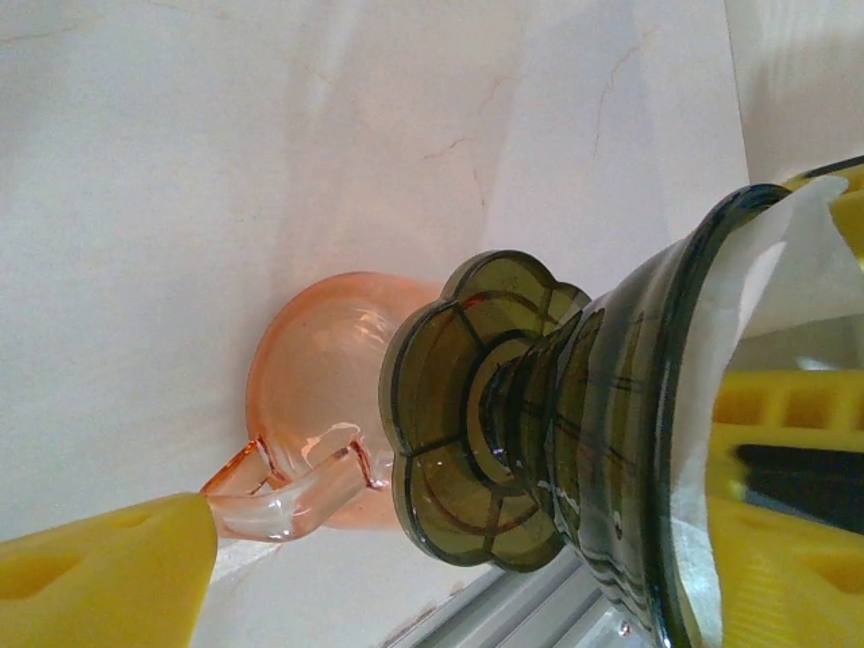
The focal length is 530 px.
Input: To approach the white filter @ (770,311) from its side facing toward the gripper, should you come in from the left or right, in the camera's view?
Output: left
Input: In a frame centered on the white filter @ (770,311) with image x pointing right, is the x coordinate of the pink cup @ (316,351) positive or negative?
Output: negative
